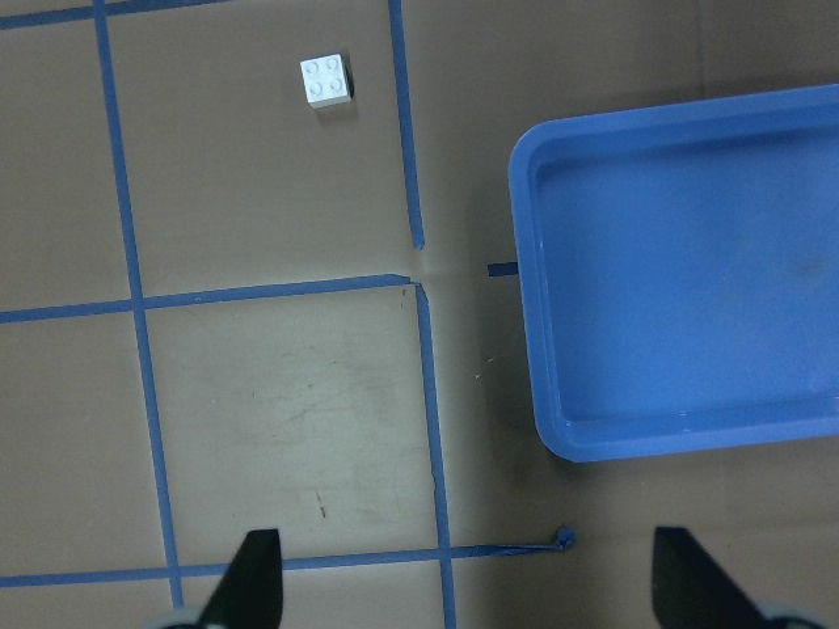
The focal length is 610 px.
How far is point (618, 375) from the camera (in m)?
0.506
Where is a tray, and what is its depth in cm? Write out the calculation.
Pixel: (677, 226)
Edge pixels: (670, 105), (707, 446)
Size in pixels = √((707 - 670)² + (446 - 105)²) = 343 px
Actual size ≈ 26.6 cm
Distance from the camera = focal length · actual size / size in pixels = 610 · 26.6 / 343 = 47.3 cm
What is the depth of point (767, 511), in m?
0.512
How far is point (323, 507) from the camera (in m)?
0.530
